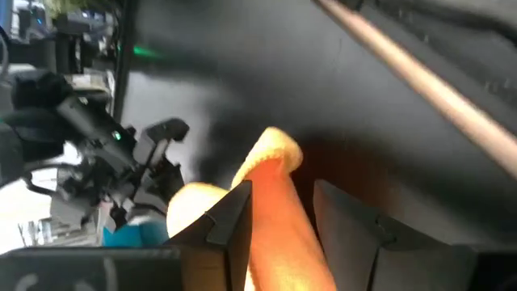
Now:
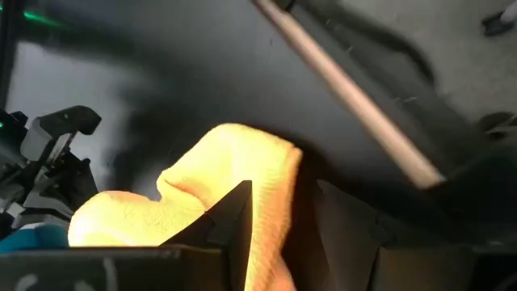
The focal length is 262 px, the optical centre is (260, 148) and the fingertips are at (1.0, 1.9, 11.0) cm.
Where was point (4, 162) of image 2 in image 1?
[122, 165]
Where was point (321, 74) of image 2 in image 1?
[392, 67]
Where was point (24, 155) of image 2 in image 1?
[135, 159]
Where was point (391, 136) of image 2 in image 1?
[478, 123]
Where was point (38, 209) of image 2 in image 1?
[143, 205]
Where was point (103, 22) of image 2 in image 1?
[190, 47]
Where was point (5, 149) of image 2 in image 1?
[122, 155]
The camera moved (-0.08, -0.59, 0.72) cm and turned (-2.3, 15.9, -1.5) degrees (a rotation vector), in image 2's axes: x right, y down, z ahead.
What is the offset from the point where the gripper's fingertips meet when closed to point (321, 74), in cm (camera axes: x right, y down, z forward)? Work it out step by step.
In image 1: (392, 67)
Lens distortion: small
Corrected for the turn = (392, 67) rotated by (2.3, -15.9, 1.5) degrees = (313, 66)
Shift in x = 313 - 321 = -8 px, too small to triangulate
Estimated depth ~ 11.6 cm
Right of the camera = (x - centre x) * depth / focal length = (321 - 260) * 11.6 / 262 = 2.7 cm
Down from the camera = (y - centre y) * depth / focal length = (74 - 148) * 11.6 / 262 = -3.3 cm
From the fingertips = (right, down, depth) - fingertips = (2.7, -3.3, 11.6) - (1.0, 1.9, 11.0) = (1.7, -5.2, 0.6) cm
Would closing now pinch that exact spot? no
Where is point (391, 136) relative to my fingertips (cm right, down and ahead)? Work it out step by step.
In image 1: (478, 123)
Lens distortion: small
Corrected for the turn = (478, 123) rotated by (2.3, -15.9, 1.5) degrees = (377, 121)
Shift in y = 121 - 136 = -15 px
Pixels from centre = 121 - 148 = -27 px
Depth = (focal length * move down - pixels from centre * move ahead) / shift = (262 * (-0.59) - (-27) * 0.72) / (-15) = (-154.58 - (-19.44)) / (-15) = -135.14 / (-15) = 9.0 cm
Right of the camera = (x - centre x) * depth / focal length = (391 - 260) * 9.0 / 262 = 4.5 cm
Down from the camera = (y - centre y) * depth / focal length = (136 - 148) * 9.0 / 262 = -0.4 cm
From the fingertips = (right, down, depth) - fingertips = (4.5, -0.4, 9.0) - (1.0, 1.9, 11.0) = (3.5, -2.3, -2.0) cm
Would closing now pinch that exact spot? no
